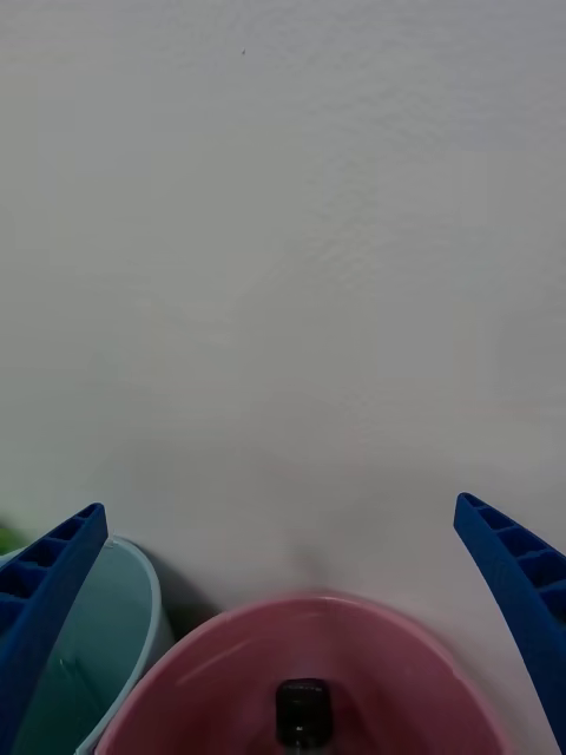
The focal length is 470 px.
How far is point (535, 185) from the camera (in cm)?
12.7
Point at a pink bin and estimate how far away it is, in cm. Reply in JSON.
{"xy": [383, 680], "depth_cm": 23.6}
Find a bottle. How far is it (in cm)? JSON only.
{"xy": [303, 716], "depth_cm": 24.3}
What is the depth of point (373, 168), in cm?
14.2
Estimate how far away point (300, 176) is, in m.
0.152
